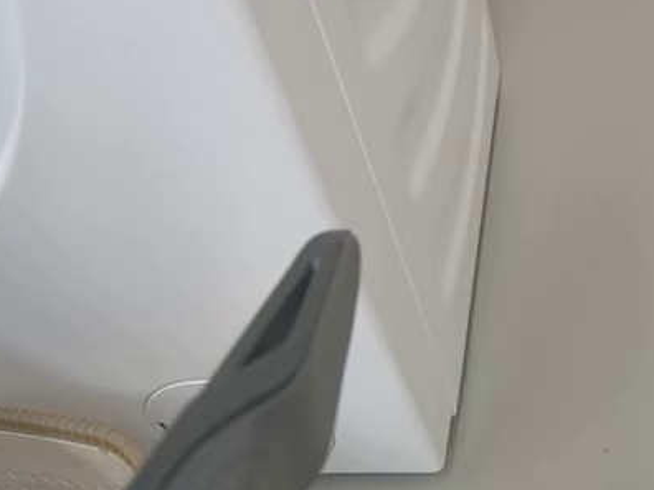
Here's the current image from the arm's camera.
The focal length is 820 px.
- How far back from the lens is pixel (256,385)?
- Around 8.5 cm.
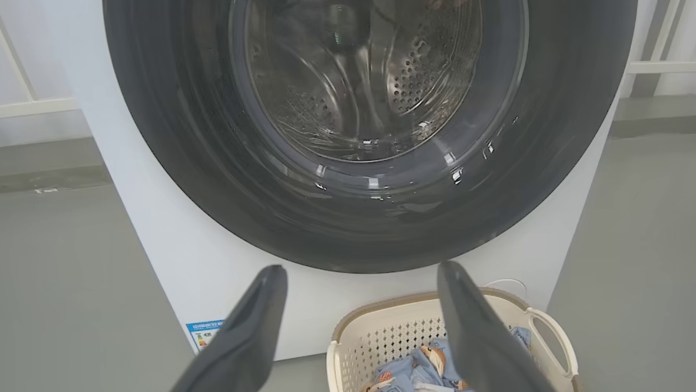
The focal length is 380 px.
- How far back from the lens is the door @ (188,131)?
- Around 37.1 cm.
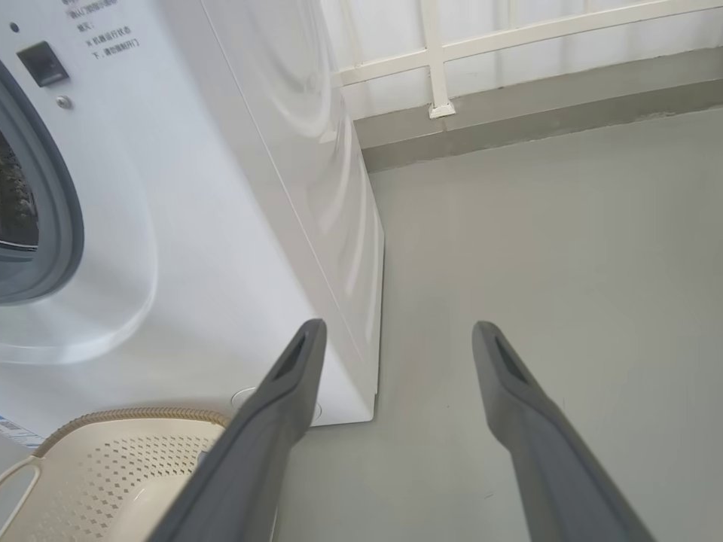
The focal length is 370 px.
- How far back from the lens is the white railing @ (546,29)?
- Around 85.2 cm.
